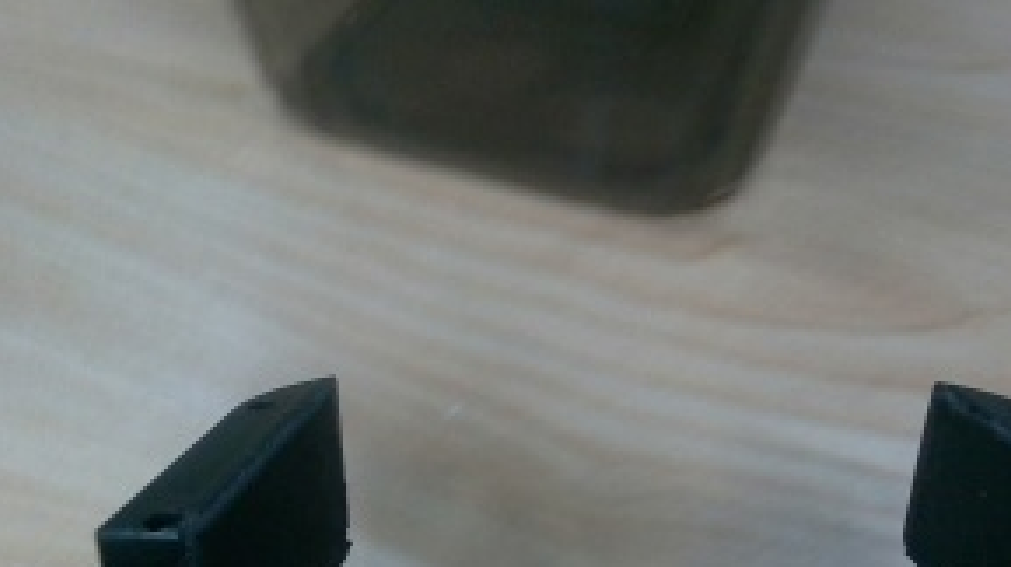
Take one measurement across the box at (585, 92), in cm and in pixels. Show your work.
Physical size ≈ 13.2 cm
Edges: (281, 92), (781, 92)
Size in pixels = 781 − 281 = 500 px
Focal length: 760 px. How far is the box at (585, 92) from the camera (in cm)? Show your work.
Depth = focal length × physical size ÷ size in pixels = 760 × 13.2 ÷ 500 = 20.1 cm
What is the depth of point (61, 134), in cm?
18.7
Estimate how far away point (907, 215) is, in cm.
17.5
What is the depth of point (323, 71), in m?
0.20
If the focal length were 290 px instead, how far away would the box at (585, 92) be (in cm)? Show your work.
Depth = focal length × physical size ÷ size in pixels = 290 × 13.2 ÷ 500 = 7.7 cm
